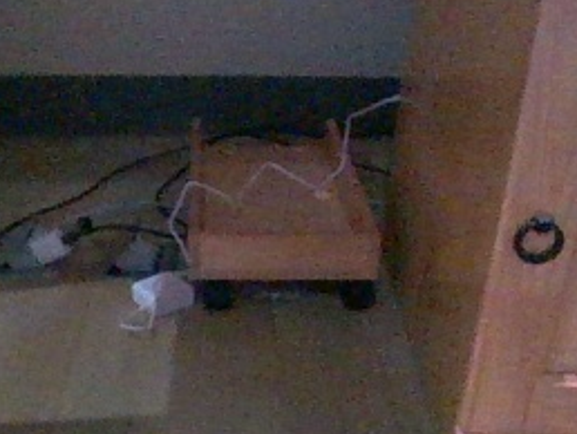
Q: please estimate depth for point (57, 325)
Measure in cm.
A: approximately 114.7 cm
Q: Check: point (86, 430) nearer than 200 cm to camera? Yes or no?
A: yes
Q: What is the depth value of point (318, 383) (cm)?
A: approximately 106.7 cm
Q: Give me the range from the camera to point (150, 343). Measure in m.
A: approximately 1.122 m
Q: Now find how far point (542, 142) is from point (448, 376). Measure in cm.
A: approximately 28.0 cm
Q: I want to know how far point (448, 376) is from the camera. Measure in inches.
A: approximately 36.8 in
